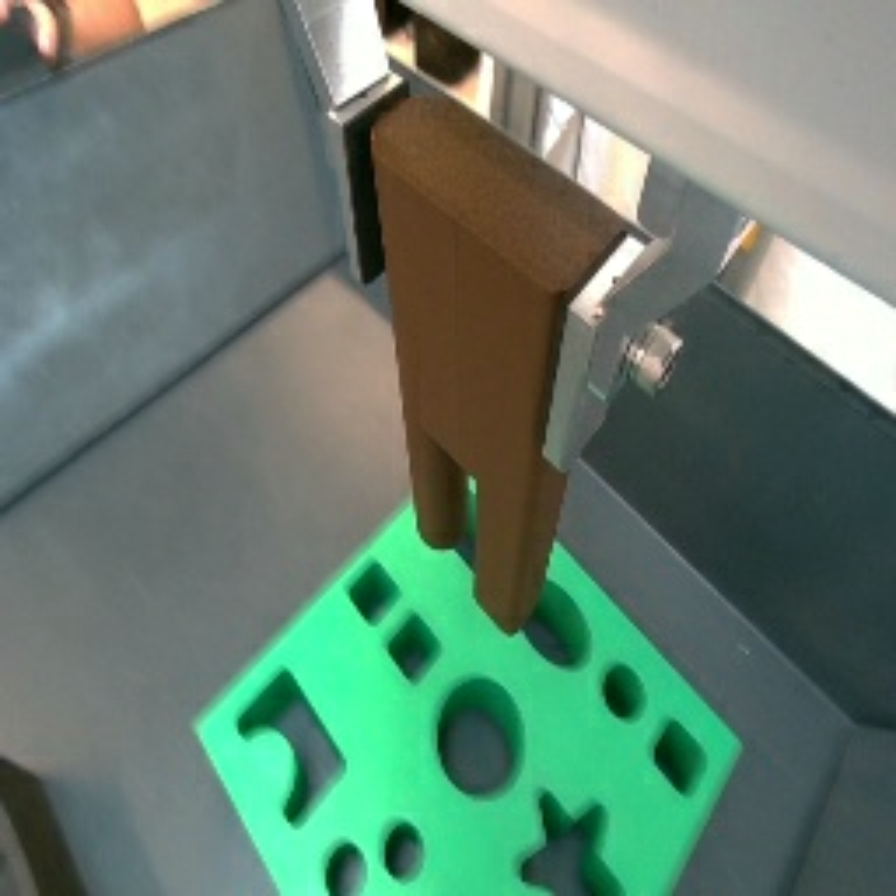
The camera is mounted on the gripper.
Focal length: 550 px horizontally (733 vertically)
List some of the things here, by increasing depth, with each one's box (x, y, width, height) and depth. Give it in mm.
1. dark brown block: [374, 98, 249, 532]; 115 mm
2. green shape sorting board: [196, 508, 542, 388]; 318 mm

